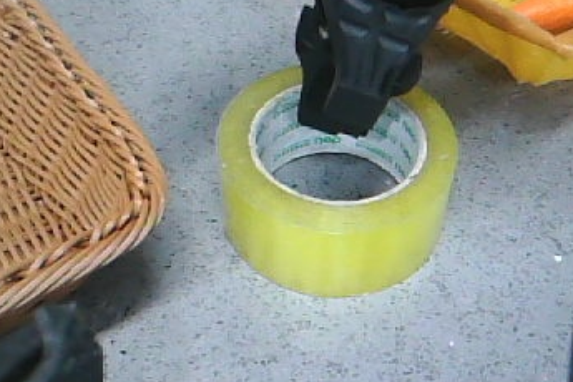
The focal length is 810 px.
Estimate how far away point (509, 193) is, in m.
0.42
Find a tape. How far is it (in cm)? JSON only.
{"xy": [328, 248], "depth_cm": 34.4}
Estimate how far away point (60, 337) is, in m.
0.10
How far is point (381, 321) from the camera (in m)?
0.37
